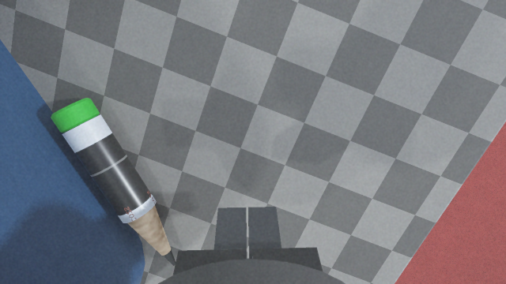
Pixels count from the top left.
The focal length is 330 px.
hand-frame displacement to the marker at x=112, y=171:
Left: 2 inches; up: 0 inches; forward: 1 inch.
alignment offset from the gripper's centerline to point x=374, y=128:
Right: 2 inches; up: 1 inch.
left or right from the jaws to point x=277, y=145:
Right.
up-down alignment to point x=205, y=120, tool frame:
Up: 1 inch.
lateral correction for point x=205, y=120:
Left.
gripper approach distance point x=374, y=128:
1 inch.
